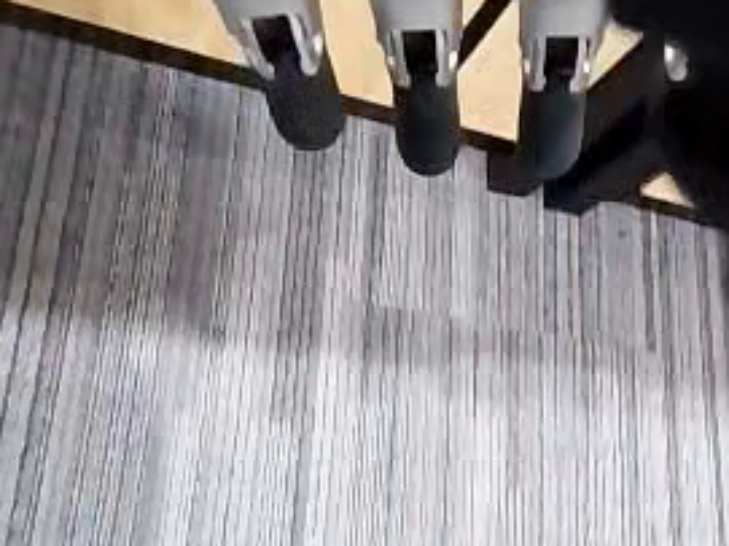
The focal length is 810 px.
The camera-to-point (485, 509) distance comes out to 710 mm.
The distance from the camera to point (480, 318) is 780 mm.
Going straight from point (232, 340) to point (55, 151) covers 209 mm.
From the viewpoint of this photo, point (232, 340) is 722 mm away.
